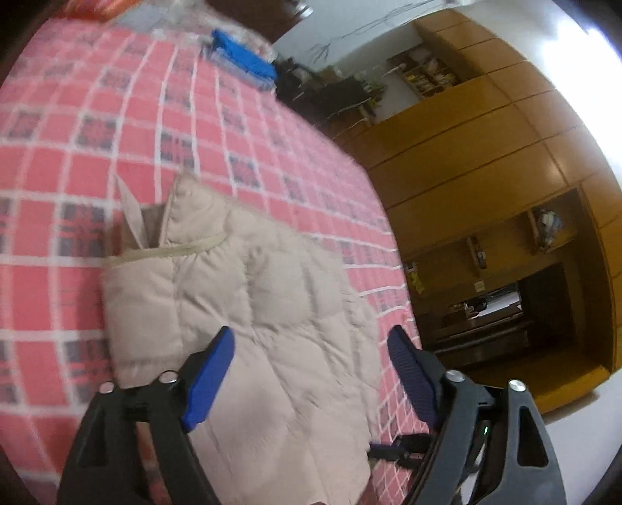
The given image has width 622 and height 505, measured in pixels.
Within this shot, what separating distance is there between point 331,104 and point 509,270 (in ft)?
7.573

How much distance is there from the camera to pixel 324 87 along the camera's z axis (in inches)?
85.62

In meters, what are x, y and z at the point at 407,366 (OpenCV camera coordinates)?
(0.041, 0.045, 0.091)

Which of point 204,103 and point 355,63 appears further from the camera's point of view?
point 355,63

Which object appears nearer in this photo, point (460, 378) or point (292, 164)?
point (460, 378)

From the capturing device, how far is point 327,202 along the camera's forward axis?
419mm

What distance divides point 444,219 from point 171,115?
1.643 meters

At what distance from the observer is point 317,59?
2039mm

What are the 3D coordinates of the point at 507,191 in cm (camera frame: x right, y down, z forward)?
(131.0, -48.9, 114.3)

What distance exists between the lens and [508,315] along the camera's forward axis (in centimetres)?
264.5

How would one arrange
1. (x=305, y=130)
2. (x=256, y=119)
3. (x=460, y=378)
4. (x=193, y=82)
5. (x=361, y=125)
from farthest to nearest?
(x=361, y=125) > (x=305, y=130) > (x=256, y=119) > (x=193, y=82) > (x=460, y=378)

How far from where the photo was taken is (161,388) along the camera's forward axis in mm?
64

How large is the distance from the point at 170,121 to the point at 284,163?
196 mm

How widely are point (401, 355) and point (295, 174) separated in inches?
13.15

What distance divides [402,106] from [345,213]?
107.20 inches

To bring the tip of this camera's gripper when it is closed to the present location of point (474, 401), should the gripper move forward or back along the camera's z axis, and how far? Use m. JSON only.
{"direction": "back", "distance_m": 0.075}

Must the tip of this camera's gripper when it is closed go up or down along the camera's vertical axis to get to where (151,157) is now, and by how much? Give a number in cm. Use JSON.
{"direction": "up", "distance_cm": 13.4}

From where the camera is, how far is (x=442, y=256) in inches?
63.34

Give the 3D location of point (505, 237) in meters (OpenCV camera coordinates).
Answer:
(1.386, -0.195, 1.290)

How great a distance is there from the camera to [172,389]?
64 mm

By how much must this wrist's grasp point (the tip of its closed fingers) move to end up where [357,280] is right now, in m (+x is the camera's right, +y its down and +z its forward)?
(0.076, -0.007, 0.269)

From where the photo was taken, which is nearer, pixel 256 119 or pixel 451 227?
pixel 256 119

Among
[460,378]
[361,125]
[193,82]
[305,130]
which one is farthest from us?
[361,125]

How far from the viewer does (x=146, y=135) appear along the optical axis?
17.0cm

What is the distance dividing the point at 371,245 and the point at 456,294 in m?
1.710

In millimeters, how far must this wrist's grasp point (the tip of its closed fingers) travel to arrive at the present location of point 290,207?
223

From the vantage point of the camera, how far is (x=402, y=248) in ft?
5.385
